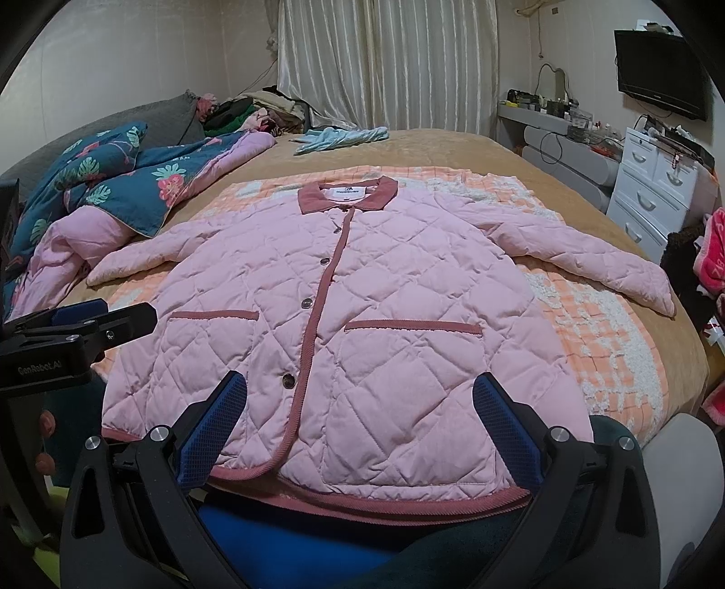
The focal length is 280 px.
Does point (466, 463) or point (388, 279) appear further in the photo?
point (388, 279)

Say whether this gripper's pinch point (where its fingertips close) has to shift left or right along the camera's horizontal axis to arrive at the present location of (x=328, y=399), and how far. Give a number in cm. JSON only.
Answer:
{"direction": "left", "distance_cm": 3.0}

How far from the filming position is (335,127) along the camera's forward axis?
234.0 centimetres

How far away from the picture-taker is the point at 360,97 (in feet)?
7.463

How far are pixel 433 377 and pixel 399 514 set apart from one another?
12.6cm

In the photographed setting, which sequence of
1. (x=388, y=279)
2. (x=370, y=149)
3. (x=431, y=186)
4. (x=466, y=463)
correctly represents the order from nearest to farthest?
(x=466, y=463) < (x=388, y=279) < (x=431, y=186) < (x=370, y=149)

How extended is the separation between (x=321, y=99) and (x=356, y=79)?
0.428 meters

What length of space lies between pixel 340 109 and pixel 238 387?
3.007m

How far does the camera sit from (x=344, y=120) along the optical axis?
8.053ft

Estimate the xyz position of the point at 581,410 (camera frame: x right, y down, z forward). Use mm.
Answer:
(186, 96, 164)

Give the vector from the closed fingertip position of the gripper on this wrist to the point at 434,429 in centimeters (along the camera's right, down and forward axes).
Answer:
(5.8, 6.9, 7.0)

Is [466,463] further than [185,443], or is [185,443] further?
[466,463]

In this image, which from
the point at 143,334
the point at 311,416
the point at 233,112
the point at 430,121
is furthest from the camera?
the point at 430,121

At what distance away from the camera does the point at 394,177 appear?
74.4 centimetres

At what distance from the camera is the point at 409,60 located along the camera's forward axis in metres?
1.961

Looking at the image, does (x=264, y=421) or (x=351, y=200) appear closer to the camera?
(x=264, y=421)

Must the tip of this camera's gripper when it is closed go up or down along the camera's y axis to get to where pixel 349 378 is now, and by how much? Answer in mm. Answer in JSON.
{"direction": "down", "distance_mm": 36}

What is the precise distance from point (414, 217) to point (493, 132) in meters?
2.809

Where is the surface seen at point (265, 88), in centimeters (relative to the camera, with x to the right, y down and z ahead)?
(-100.1, -220.4, 218.8)

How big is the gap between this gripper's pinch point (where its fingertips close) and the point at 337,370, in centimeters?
12.5

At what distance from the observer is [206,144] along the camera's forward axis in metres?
1.128

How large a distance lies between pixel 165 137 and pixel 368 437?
7.117ft

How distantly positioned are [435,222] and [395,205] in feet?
0.351

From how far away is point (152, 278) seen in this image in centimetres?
46.0

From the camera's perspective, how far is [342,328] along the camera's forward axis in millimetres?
283

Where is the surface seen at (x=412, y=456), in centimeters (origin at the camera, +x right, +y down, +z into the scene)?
(4.0, 12.5, 19.1)

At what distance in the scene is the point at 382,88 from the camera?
220.6 centimetres
